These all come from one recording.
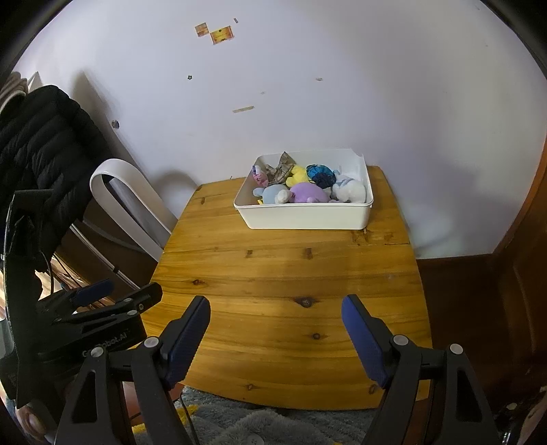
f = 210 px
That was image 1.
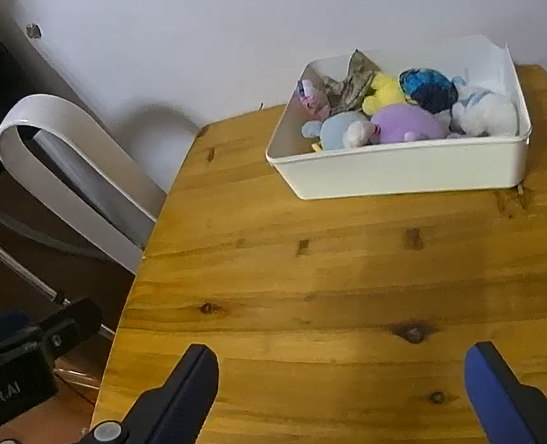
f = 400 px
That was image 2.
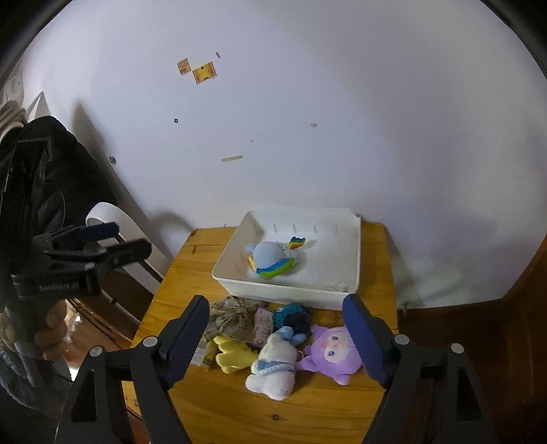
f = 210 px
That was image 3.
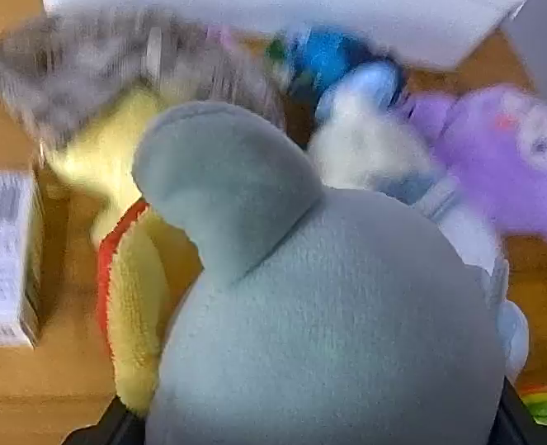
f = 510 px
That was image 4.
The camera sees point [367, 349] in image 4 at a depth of 8.0 centimetres.
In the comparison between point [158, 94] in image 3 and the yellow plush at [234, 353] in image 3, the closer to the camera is the yellow plush at [234, 353] in image 3.
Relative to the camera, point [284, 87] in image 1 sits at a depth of 44.8 centimetres.
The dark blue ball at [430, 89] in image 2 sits 44.6 centimetres from the camera.
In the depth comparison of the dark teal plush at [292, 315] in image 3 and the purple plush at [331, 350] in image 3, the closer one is the purple plush.
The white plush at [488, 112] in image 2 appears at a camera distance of 38.6 centimetres.
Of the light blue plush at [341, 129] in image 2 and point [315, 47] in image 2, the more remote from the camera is point [315, 47] in image 2.
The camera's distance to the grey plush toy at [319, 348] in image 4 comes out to 8.0 centimetres.
